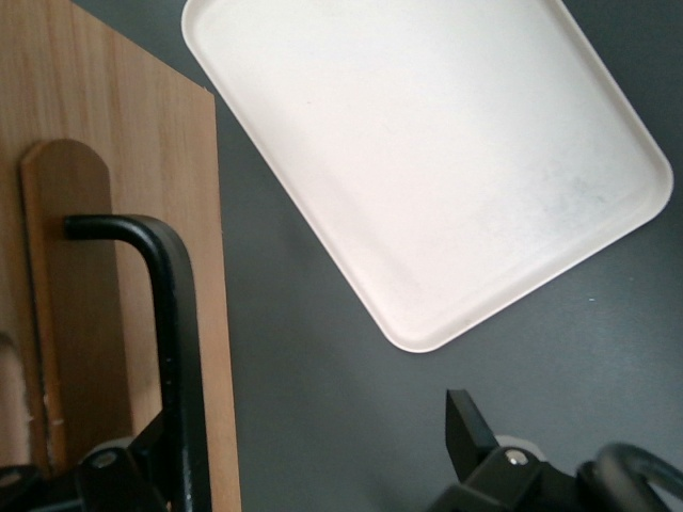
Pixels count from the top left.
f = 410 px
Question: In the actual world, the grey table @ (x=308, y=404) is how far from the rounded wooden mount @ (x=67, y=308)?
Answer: 12.7 in

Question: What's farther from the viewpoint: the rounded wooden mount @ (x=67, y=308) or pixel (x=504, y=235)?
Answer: pixel (x=504, y=235)

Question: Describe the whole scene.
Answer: A pale, shallow tray with rounded corners lies on a dark grey surface. To the left is a light wooden piece with a black bar handle fixed to a rounded, darker wooden mount. Black gripper parts reach in along the bottom edge.

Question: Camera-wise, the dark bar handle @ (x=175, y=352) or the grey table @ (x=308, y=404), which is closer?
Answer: the dark bar handle

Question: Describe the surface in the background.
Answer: It is a plain, dark grey surface.

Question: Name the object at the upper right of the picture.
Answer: A shallow off-white tray.

